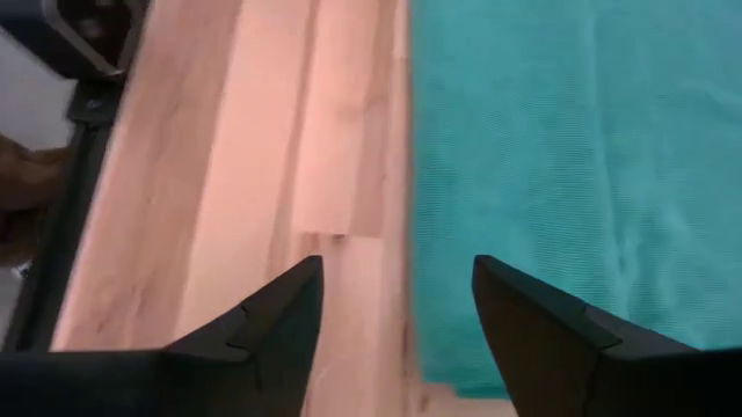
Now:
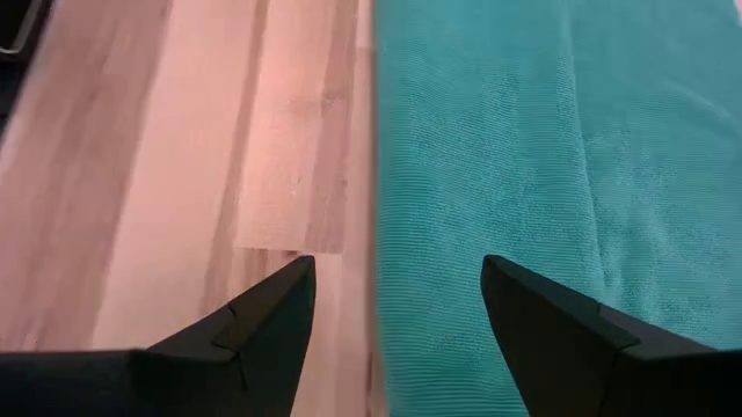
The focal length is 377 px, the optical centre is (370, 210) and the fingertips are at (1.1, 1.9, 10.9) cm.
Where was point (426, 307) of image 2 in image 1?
[449, 288]
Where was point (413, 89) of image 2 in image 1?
[444, 96]
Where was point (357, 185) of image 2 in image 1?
[395, 180]
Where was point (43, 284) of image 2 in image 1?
[143, 258]
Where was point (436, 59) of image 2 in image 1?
[464, 69]
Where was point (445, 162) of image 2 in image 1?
[472, 161]
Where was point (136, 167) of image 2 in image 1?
[210, 169]
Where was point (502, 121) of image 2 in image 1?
[525, 123]
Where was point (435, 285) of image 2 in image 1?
[460, 268]
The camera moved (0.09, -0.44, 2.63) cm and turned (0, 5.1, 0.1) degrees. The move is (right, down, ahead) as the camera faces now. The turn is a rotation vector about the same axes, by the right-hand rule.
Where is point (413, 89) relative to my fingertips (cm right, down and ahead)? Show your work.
In image 1: (444, 96)
Lens distortion: small
Without the rotation = (444, 96) rotated by (0, -5.1, -0.1) degrees = (409, 97)
Parallax in y = 97 − 89 = 8 px, too small to triangulate
Estimated depth ≈ 18.9 cm
Right of the camera = (x − centre x) × depth ÷ focal length = (413 − 370) × 18.9 ÷ 377 = 2.2 cm
Down from the camera = (y − centre y) × depth ÷ focal length = (89 − 210) × 18.9 ÷ 377 = -6.1 cm
From the fingertips = (right, down, depth) − fingertips = (2.2, -6.1, 18.9) − (1.1, 1.9, 10.9) = (1.1, -8.0, 8.0) cm
Between the fingers? no
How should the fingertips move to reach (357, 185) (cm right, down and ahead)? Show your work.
In image 1: (395, 180)
Lens distortion: small
Without the rotation = (395, 180) rotated by (0, -5.1, -0.1) degrees = (361, 180)
Parallax in y = 180 − 185 = -5 px, too small to triangulate
Estimated depth ≈ 17.2 cm
Right of the camera = (x − centre x) × depth ÷ focal length = (357 − 370) × 17.2 ÷ 377 = -0.6 cm
Down from the camera = (y − centre y) × depth ÷ focal length = (185 − 210) × 17.2 ÷ 377 = -1.1 cm
From the fingertips = (right, down, depth) − fingertips = (-0.6, -1.1, 17.2) − (1.1, 1.9, 10.9) = (-1.7, -3.0, 6.3) cm
Between the fingers? no
